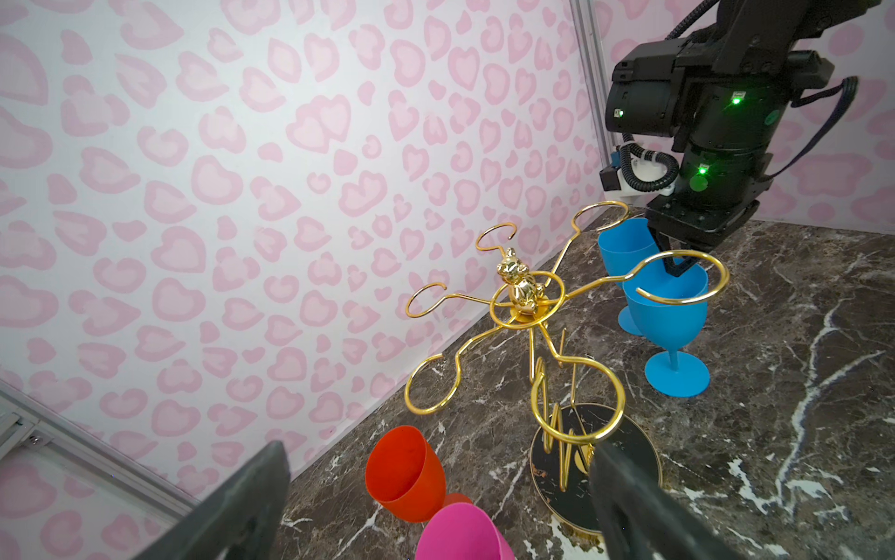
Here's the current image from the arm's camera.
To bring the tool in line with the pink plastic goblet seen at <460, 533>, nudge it right.
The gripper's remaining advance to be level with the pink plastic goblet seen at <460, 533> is 11 cm.
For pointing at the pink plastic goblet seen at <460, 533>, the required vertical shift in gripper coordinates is down.
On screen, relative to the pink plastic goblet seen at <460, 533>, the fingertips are higher.
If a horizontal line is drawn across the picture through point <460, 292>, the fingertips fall below it.
